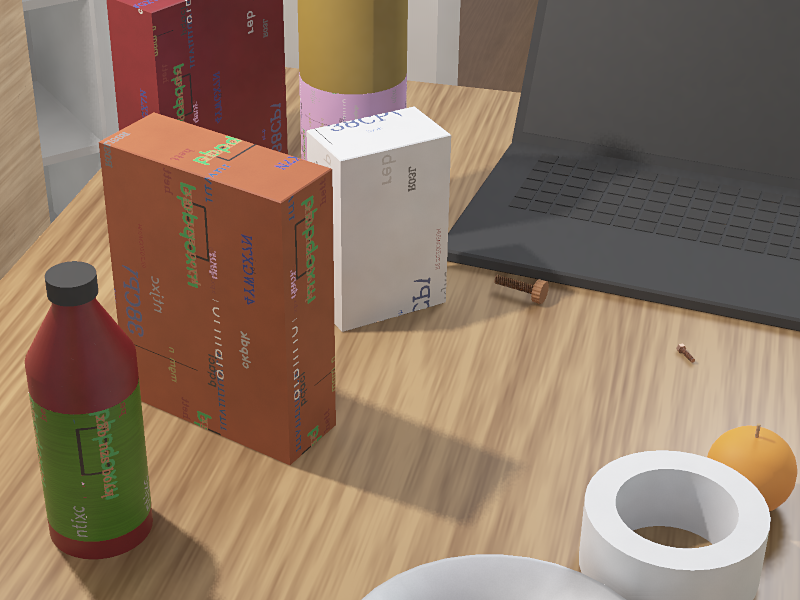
Which of these is closer to the viewer: the laptop located at (653,158) or the box located at (225,281)?
1. the box
2. the laptop
Answer:
1. the box
Please report the distance between the lens and the bolt located at (534,290).
1. 7.3 ft
2. 4.0 ft
3. 2.2 ft
4. 1.2 ft
Answer:
2. 4.0 ft
Hey, which is nearer the camera, the point at (402,96) or the point at (93,270)?
1. the point at (93,270)
2. the point at (402,96)
Answer:
1. the point at (93,270)
distance camera the point at (646,222)
1. 2.7 ft
2. 4.3 ft
3. 1.8 ft
Answer:
2. 4.3 ft
What is the distance between the camera and the point at (661,70)?
1. 2.6 ft
2. 4.6 ft
Answer:
2. 4.6 ft
What's the camera depth reading for the point at (778,226)?
1. 2.2 ft
2. 4.3 ft
3. 0.5 ft
4. 1.1 ft
Answer:
2. 4.3 ft
Give the depth of the point at (106,293) relative to the camera.
1. 6.8 ft
2. 11.6 ft
3. 4.0 ft
Answer:
3. 4.0 ft
Quick one: depth of the point at (83,86)?
1. 7.4 ft
2. 3.5 ft
Answer:
1. 7.4 ft
